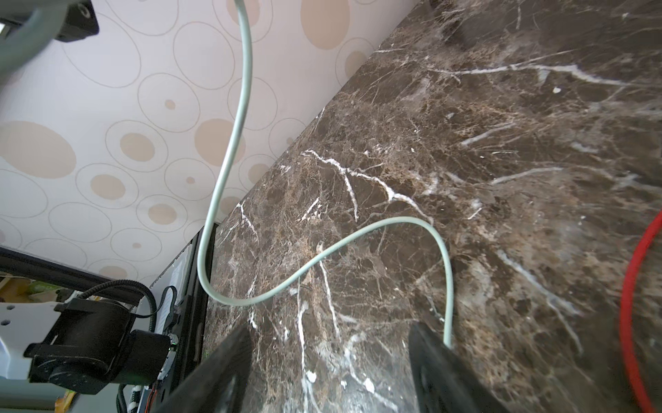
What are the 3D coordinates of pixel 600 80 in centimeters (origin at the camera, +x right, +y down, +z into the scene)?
(20.1, -8.6, 17.2)

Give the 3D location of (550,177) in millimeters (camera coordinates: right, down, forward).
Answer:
(154, -17, 162)

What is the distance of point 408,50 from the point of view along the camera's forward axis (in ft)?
1.26

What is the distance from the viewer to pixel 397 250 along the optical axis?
211 mm

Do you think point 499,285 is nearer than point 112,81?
Yes

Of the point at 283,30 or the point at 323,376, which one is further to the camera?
the point at 283,30

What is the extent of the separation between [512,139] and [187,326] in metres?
0.50

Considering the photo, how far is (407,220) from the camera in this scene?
21.5cm

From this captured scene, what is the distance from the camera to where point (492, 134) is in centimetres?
20.7

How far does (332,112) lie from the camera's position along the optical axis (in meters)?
0.46

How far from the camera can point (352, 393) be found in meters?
0.17

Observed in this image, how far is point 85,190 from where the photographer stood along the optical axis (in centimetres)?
49.2

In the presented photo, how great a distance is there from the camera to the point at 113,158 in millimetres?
478

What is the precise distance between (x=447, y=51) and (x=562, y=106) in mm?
180

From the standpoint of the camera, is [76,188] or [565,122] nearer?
[565,122]

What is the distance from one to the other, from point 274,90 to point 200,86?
0.15 meters

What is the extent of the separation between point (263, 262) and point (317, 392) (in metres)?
0.19

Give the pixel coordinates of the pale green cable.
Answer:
(234,138)
